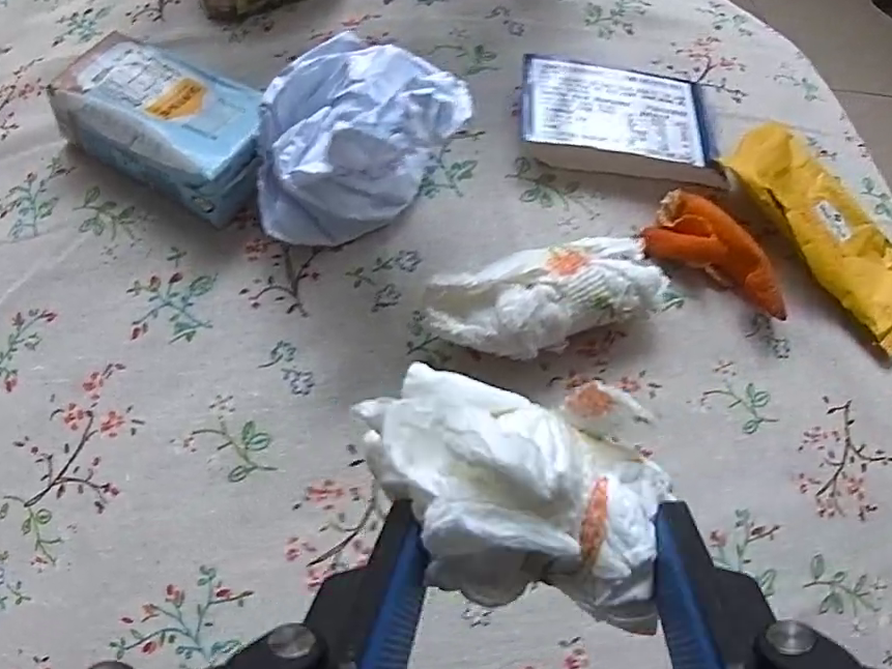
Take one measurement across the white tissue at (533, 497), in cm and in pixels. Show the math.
Real size ≈ 5.1 cm
Edge pixels: (379, 481), (655, 511)
Apparent size = sqrt((655 - 379)^2 + (511 - 481)^2) = 278 px
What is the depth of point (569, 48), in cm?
31.3
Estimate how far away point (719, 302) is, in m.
0.270
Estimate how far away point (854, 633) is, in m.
0.226
